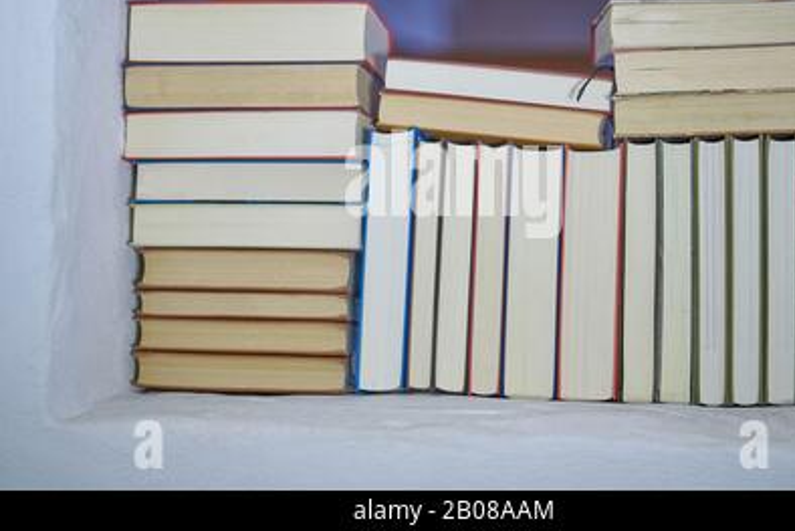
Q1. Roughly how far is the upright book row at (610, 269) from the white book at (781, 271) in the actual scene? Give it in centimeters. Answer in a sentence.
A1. I get 13.3 centimeters.

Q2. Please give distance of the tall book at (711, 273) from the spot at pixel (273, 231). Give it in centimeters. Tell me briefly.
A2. About 35.2 centimeters.

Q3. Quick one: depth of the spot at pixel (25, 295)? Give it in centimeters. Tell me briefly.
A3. 92.5 centimeters, roughly.

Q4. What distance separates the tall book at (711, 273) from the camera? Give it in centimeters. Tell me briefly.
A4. Depth: 94.4 centimeters.

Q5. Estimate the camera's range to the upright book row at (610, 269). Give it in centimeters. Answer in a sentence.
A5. It's roughly 95.2 centimeters from the lens.

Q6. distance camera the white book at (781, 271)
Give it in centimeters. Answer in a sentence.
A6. It's about 93.6 centimeters away.

